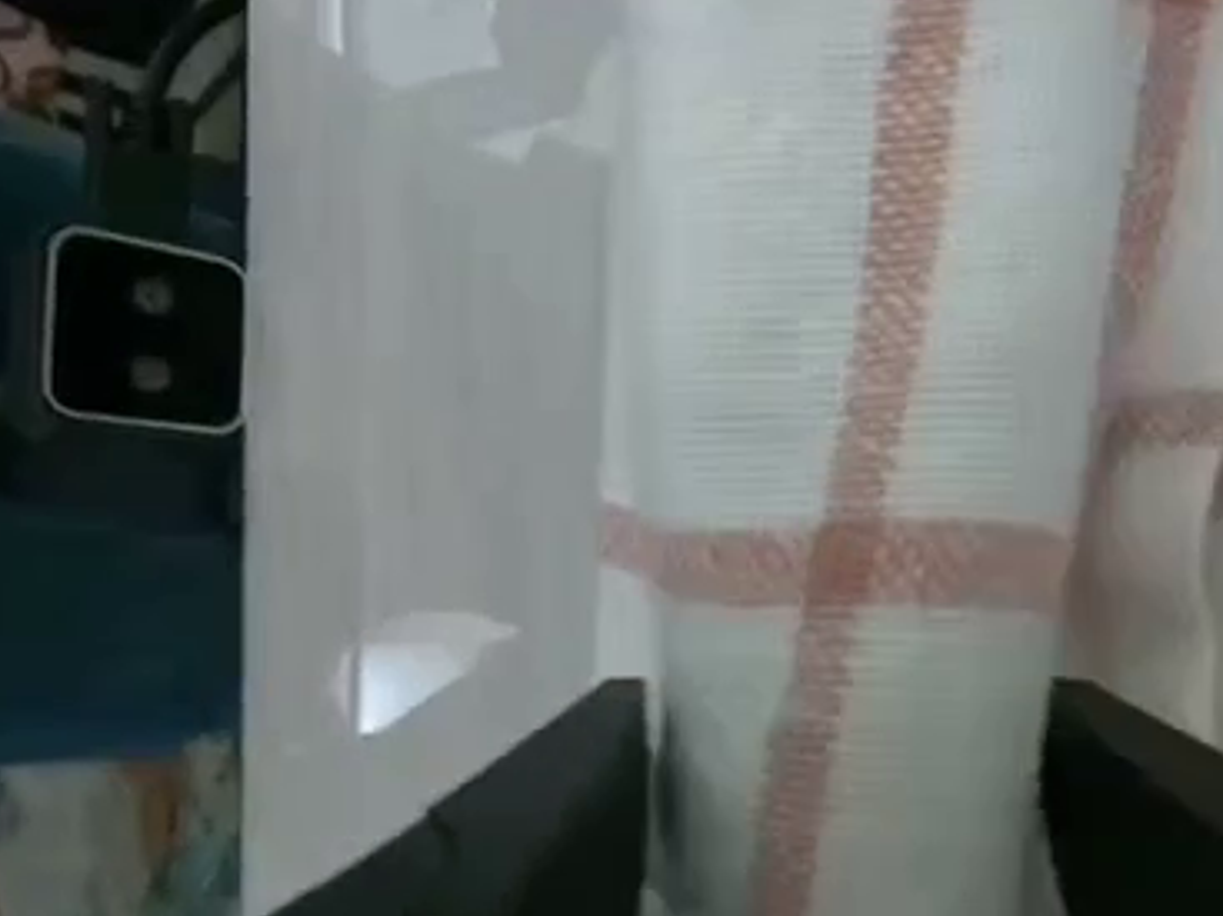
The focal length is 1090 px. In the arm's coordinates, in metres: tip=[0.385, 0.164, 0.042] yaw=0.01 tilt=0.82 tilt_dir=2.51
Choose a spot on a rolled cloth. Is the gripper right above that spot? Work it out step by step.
Rolled cloth: at (828, 564)
Where the gripper would land: (853, 719)
Gap right in the image: about 0.006 m, after correcting for the viewing angle (in raw pixels, the point is left of the landing spot)
Gap up in the image: about 0.014 m
Image right, in the arm's axes = (cos(yaw), sin(yaw)) = (cos(0.01), sin(0.01)) = (1.000, 0.010)
Image up, in the arm's axes = (-sin(yaw), cos(yaw)) = (-0.010, 1.000)
Move = gap right * image right + gap up * image up = 0.006 * (1.000, 0.010) + 0.014 * (-0.010, 1.000) = (0.006, 0.014) m
Target = tip + move = (0.385, 0.164) + (0.006, 0.014) = (0.391, 0.178) m
Distance to move = sqrt(0.006^2 + 0.014^2) = 0.015 m
Lined up (within 0.02 m)? 0.015 < 0.02, so yes
